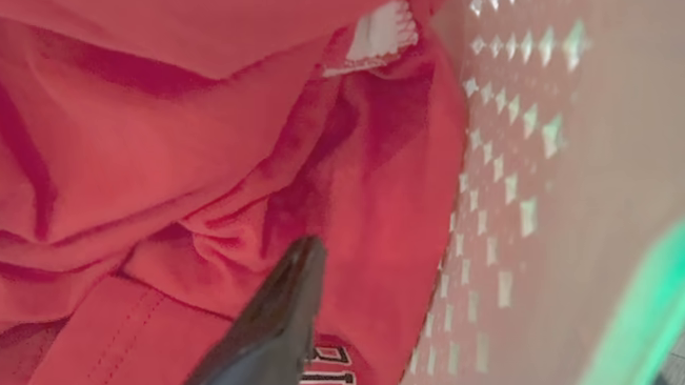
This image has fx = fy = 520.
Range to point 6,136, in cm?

roughly 12.5 centimetres

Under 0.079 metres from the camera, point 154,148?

no

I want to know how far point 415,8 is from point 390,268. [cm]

roughly 6.9 centimetres

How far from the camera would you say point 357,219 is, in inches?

roughly 5.7 inches

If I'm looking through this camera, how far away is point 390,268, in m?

roughly 0.144 metres

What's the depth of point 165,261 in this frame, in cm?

roughly 14.7 centimetres

